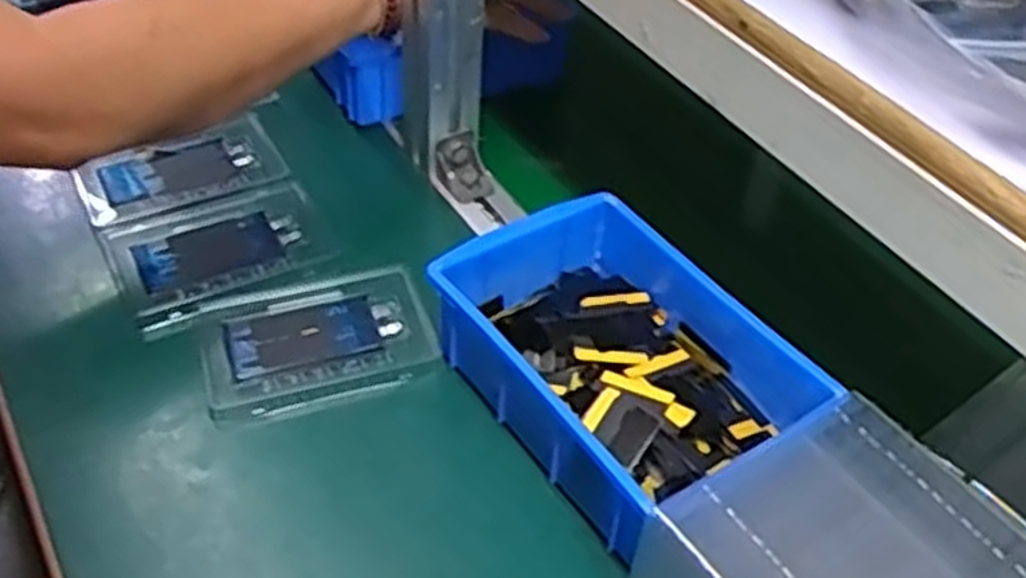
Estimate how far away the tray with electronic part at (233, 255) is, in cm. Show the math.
Edge pixels: (117, 287), (313, 203)
True size ~ 13.4 cm
Size in pixels = sqrt((313 - 117)**2 + (287 - 203)**2) = 213 px
Focal length ~ 980 px
Depth = focal length * true size / size in pixels = 980 * 13.4 / 213 = 61.7 cm
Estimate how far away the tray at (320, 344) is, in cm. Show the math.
Edge pixels: (202, 372), (428, 318)
True size ~ 13.5 cm
Size in pixels = sqrt((428 - 202)**2 + (372 - 318)**2) = 232 px
Depth = focal length * true size / size in pixels = 980 * 13.5 / 232 = 57.0 cm
